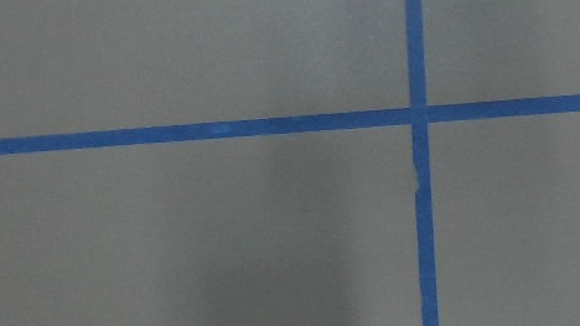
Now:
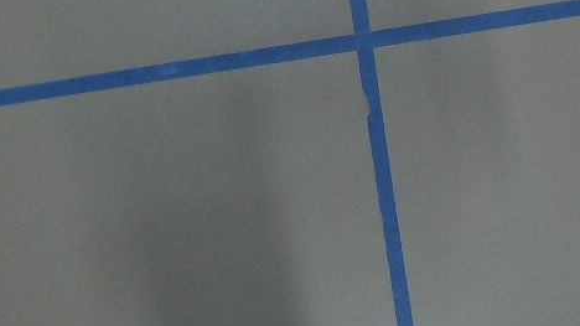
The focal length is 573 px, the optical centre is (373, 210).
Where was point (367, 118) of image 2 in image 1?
[415, 193]
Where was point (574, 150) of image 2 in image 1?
out of view
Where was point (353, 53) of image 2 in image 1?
[407, 126]
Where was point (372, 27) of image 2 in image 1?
[428, 102]
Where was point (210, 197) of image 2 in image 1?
[248, 259]
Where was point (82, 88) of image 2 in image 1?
[135, 139]
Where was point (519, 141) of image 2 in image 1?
[573, 231]
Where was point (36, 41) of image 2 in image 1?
[97, 90]
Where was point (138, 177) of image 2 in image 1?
[179, 232]
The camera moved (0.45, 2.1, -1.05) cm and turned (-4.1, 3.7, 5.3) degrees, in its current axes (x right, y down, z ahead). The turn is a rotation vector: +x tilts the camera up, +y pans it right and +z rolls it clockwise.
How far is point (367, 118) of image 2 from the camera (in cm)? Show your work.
In image 1: (415, 193)
Lens distortion: small
Without the rotation = (415, 193) rotated by (4.1, -3.7, -5.3) degrees = (374, 150)
Shift in y = 150 - 118 = 32 px
Pixels from centre = 150 - 210 = -60 px
Depth = (focal length · move down - pixels from centre · move ahead) / shift = (573 · 2.1 - (-60) · (-1.05)) / 32 = (1203.3 - 63) / 32 = 1140.3 / 32 = 35.6 cm
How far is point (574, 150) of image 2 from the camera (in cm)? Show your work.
In image 1: out of view, so can't triangulate
Depth ≈ 35.6 cm
